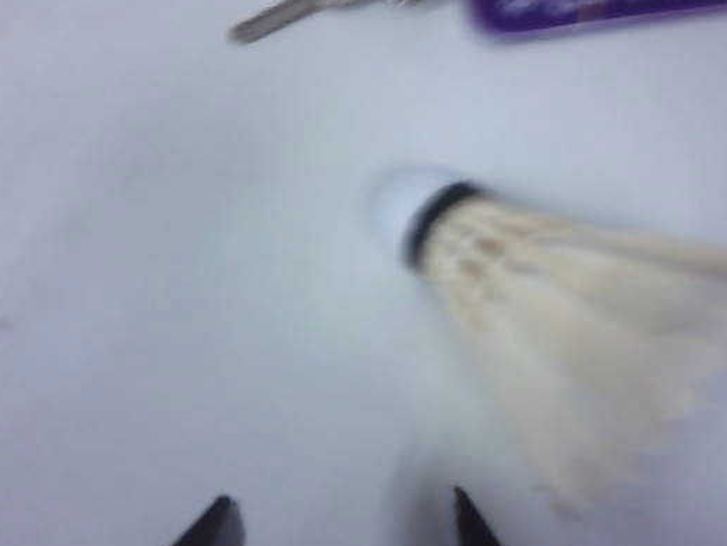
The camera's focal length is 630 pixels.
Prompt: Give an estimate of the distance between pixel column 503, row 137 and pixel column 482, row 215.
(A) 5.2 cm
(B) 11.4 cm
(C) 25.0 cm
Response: A

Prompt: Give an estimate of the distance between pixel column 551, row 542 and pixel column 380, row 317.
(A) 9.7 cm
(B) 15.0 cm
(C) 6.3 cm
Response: C

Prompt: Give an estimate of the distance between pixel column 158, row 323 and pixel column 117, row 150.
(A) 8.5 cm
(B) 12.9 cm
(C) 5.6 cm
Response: C

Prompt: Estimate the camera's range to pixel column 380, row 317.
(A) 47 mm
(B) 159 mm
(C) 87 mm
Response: B

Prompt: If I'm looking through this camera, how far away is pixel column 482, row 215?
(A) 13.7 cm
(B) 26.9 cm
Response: A

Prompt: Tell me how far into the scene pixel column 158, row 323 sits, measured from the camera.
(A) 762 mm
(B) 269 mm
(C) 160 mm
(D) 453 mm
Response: C

